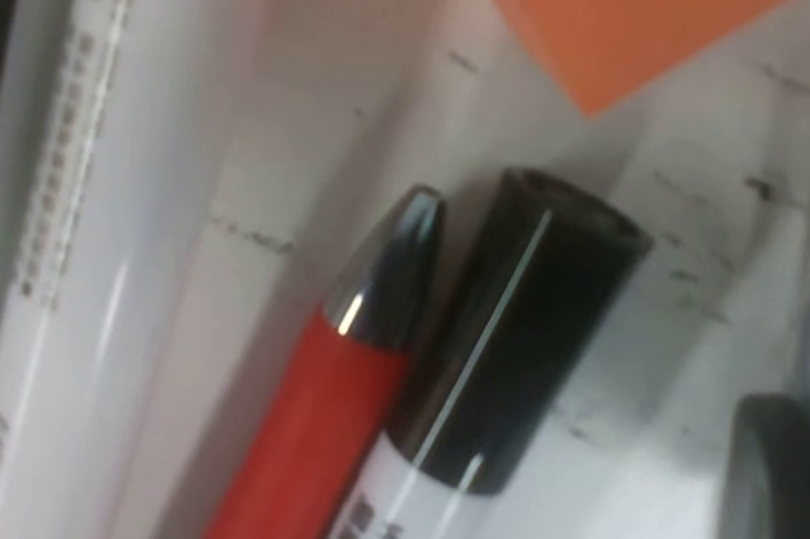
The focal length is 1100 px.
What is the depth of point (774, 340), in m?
0.125
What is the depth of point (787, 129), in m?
0.117
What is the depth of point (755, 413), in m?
0.113
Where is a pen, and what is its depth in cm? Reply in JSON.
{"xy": [349, 360], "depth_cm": 11.4}
